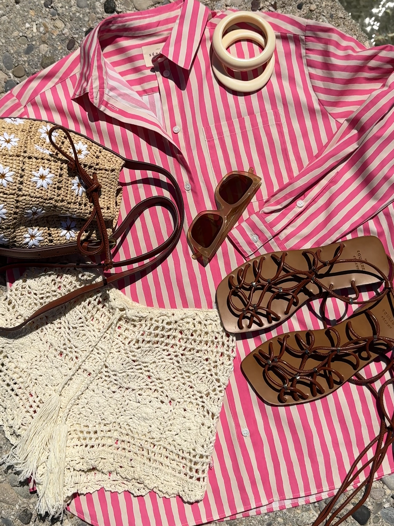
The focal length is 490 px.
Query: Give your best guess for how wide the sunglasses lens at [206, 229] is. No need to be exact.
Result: 5 cm.
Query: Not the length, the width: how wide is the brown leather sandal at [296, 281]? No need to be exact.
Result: 8 cm.
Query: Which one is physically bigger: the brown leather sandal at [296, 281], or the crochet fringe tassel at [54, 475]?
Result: The brown leather sandal.
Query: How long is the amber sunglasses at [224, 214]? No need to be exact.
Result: 15 cm.
